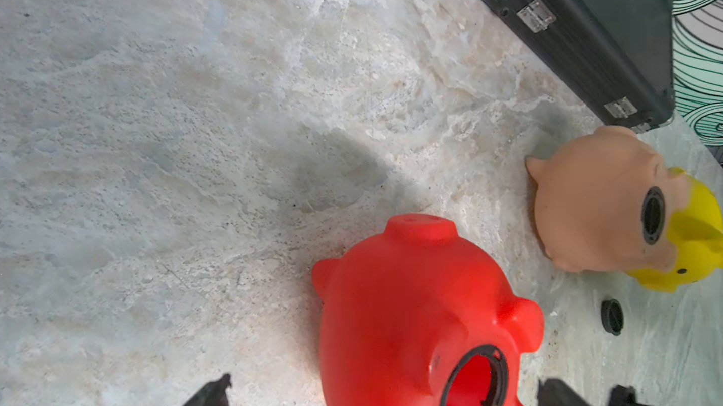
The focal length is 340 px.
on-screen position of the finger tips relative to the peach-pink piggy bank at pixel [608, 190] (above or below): Below.
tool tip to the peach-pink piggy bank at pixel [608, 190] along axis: 181 mm.
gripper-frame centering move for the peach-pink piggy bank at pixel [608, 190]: 181 mm to the right, 27 mm down.
